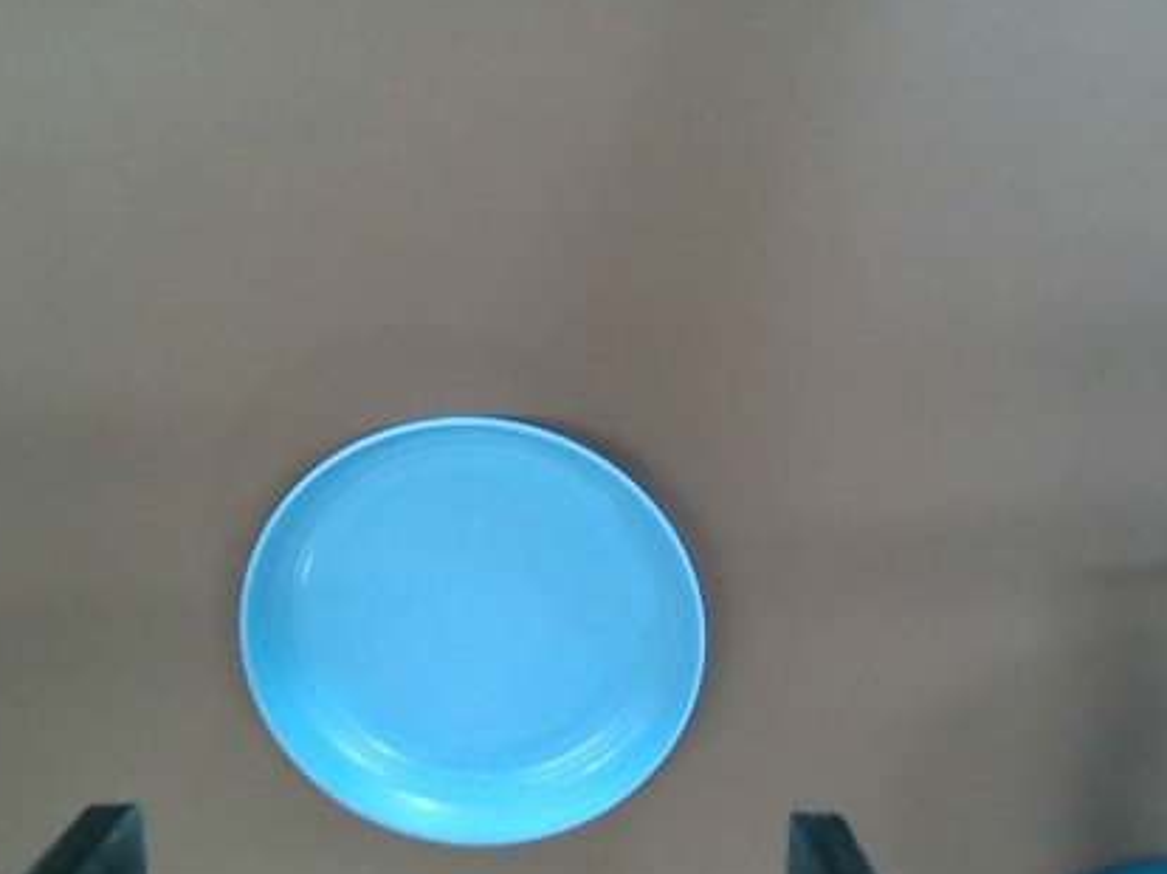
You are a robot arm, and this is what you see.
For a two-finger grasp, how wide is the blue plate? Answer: 20.0 cm
